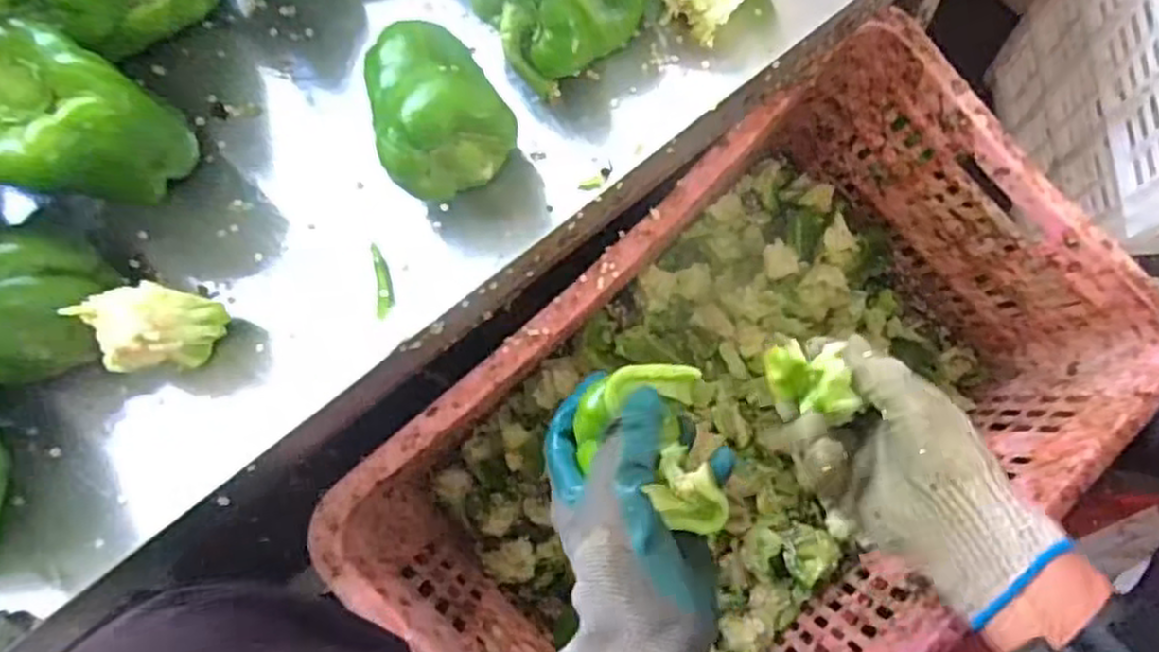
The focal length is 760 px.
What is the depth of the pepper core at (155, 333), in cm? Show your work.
Edges: (61, 314), (224, 306)
Physical size ≈ 8.2 cm
Size in the image = sqrt((224 - 61)^2 + (314 - 306)^2) = 163 px
Depth = focal length * physical size / size in the image = 760 * 8.2 / 163 = 38.2 cm
